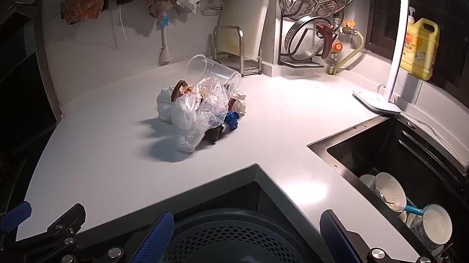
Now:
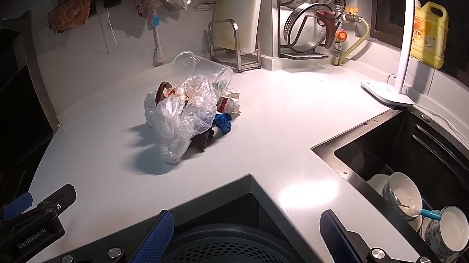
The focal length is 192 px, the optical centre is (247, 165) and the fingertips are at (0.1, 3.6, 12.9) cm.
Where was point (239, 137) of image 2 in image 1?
[245, 133]
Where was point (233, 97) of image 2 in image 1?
[240, 98]
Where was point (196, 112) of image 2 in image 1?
[211, 109]
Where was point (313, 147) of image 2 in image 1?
[308, 144]
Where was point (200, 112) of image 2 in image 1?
[214, 109]
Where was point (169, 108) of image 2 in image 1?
[188, 103]
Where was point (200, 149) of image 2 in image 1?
[212, 141]
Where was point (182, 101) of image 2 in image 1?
[198, 99]
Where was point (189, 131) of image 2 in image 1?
[205, 125]
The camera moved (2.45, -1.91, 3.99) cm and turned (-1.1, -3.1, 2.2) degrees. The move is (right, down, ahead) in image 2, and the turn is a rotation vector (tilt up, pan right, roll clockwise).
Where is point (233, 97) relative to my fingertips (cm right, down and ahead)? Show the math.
In image 1: (240, 98)
Lens distortion: small
With the camera's turn undone = (240, 98) rotated by (1.1, 3.1, -2.2) degrees = (248, 94)
Disparity in x = 248 - 233 = 15 px
Pixels from centre = 248 - 247 = 1 px
Depth = (focal length * move right - pixels from centre * move ahead) / disparity = (192 * 2.45 - 1 * 3.99) / 15 = (470.4 - 3.99) / 15 = 466.41 / 15 = 31.1 cm
Right of the camera: about -2.2 cm
Down from the camera: about -11.6 cm
From the fingertips = (right, down, depth) - fingertips = (-2.2, -11.6, 31.1) - (0.1, 3.6, 12.9) = (-2.3, -15.2, 18.2) cm
Between the fingers? no
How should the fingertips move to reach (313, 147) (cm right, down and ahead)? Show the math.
In image 1: (308, 144)
Lens distortion: small
With the camera's turn undone = (308, 144) rotated by (1.1, 3.1, -2.2) degrees = (319, 137)
Disparity in y = 137 - 147 = -10 px
Pixels from centre = 137 - 165 = -28 px
Depth = (focal length * move down - pixels from centre * move ahead) / disparity = (192 * (-1.91) - (-28) * 3.99) / (-10) = (-366.72 - (-111.72)) / (-10) = -255 / (-10) = 25.5 cm
Right of the camera: about 9.2 cm
Down from the camera: about -2.5 cm
From the fingertips = (right, down, depth) - fingertips = (9.2, -2.5, 25.5) - (0.1, 3.6, 12.9) = (9.1, -6.1, 12.6) cm
Between the fingers? no
